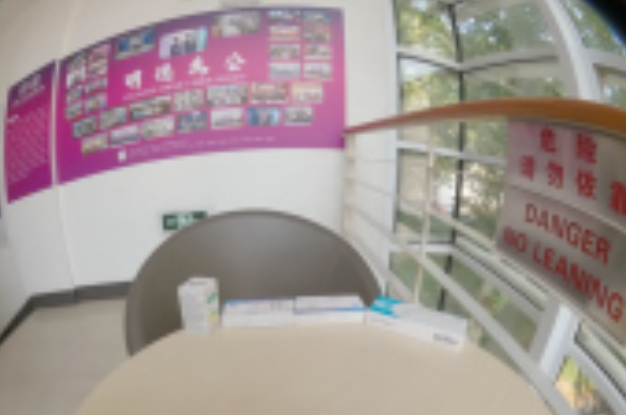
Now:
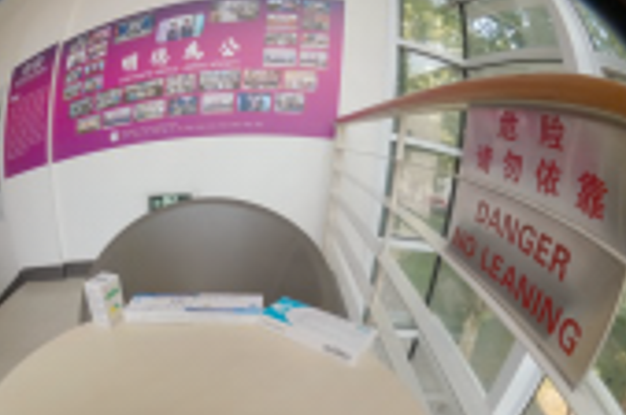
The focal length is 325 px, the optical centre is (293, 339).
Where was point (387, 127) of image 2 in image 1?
[393, 135]
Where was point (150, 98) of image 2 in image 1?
[157, 115]
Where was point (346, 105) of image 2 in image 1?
[353, 115]
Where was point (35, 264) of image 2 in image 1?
[44, 291]
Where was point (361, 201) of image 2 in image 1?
[376, 207]
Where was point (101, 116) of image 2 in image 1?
[108, 135]
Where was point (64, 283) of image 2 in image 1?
[77, 308]
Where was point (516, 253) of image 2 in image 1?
[565, 246]
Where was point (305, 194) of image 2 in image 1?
[319, 205]
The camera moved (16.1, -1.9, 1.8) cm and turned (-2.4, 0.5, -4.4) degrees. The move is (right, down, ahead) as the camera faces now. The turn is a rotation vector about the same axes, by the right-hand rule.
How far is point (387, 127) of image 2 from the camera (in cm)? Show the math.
Match in image 1: (393, 135)
Lens distortion: too large to triangulate
Depth ≈ 180.6 cm
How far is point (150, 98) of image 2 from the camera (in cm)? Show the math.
Match in image 1: (157, 115)
Lens distortion: too large to triangulate
Depth ≈ 158.2 cm
